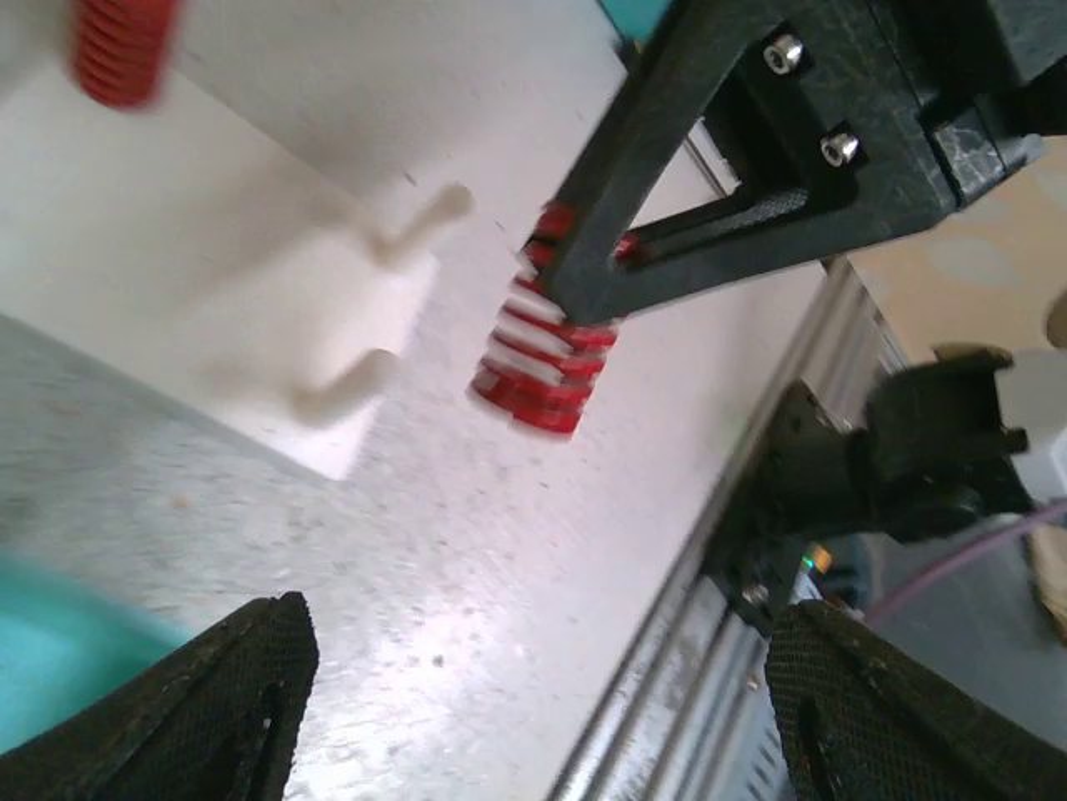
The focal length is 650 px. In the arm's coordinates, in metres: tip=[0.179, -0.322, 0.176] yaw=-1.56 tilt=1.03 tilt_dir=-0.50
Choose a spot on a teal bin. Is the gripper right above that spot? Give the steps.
Teal bin: pixel (72, 646)
Where the gripper would land: (233, 660)
Offset right in the picture ≈ -0.048 m
Offset up in the picture ≈ 0.003 m
Picture right, in the arm's axes = (cos(yaw), sin(yaw)) = (cos(-1.56), sin(-1.56)) = (0.011, -1.000)
Picture up, in the arm's axes = (-sin(yaw), cos(yaw)) = (1.000, 0.011)
Move = offset right × picture right + offset up × picture up = -0.048 × (0.011, -1.000) + 0.003 × (1.000, 0.011) = (0.002, 0.048) m
Goal = tip + move = (0.179, -0.322) + (0.002, 0.048) = (0.181, -0.274) m
Distance to move = √(0.002² + 0.048²) = 0.048 m
Lined up (within 0.02 m)? 0.048 ≥ 0.02, so no
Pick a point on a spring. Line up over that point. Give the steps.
Spring: pixel (542, 366)
Where the gripper would land: (233, 660)
Offset right in the picture ≈ 0.023 m
Offset up in the picture ≈ 0.063 m
Picture right, in the arm's axes = (cos(yaw), sin(yaw)) = (cos(-1.56), sin(-1.56)) = (0.011, -1.000)
Picture up, in the arm's axes = (-sin(yaw), cos(yaw)) = (1.000, 0.011)
Move = offset right × picture right + offset up × picture up = 0.023 × (0.011, -1.000) + 0.063 × (1.000, 0.011) = (0.063, -0.022) m
Goal = tip + move = (0.179, -0.322) + (0.063, -0.022) = (0.242, -0.344) m
Distance to move = √(0.063² + (-0.022)²) = 0.067 m
Lined up already (within 0.02 m)? 0.067 ≥ 0.02, so no
